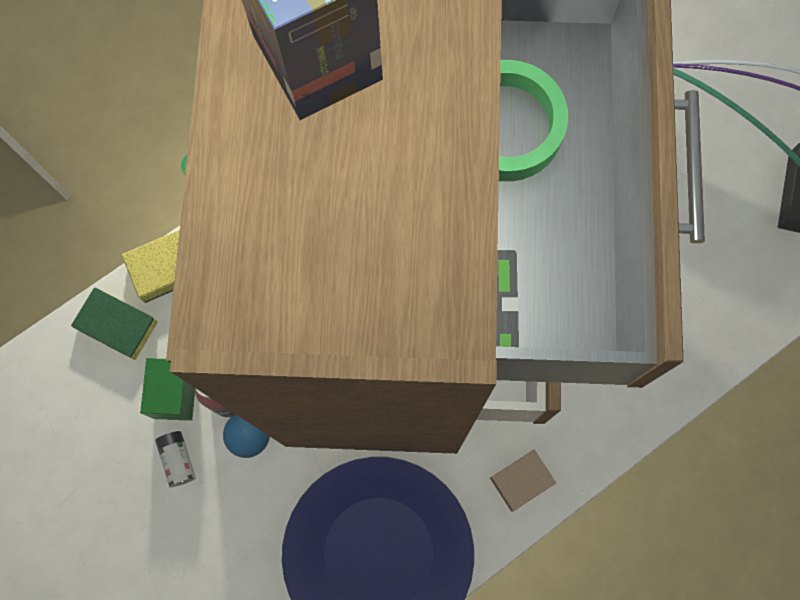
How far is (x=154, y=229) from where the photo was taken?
6.479 feet

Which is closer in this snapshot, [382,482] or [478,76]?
[478,76]

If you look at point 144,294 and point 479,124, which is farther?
point 144,294

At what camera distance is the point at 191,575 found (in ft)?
3.60

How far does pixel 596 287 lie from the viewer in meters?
0.74

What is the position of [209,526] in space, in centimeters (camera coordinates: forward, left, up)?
(111.2, 23.2, -27.5)

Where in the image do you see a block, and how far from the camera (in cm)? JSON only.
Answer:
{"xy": [165, 393], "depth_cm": 109.1}

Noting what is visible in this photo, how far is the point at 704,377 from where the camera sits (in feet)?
3.77

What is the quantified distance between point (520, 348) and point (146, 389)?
0.60 meters

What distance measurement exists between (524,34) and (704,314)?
52.6 cm

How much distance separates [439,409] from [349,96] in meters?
0.25

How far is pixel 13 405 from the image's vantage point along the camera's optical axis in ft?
3.78

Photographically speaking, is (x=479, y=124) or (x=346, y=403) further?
(x=346, y=403)

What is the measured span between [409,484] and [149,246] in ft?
1.47

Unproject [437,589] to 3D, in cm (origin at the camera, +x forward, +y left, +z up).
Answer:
(108.1, -4.4, -34.2)

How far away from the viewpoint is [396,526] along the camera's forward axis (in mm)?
1105

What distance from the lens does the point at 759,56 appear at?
125.5 centimetres

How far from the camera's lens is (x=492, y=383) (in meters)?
0.59

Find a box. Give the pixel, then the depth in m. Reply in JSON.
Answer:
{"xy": [523, 480], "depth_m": 1.093}
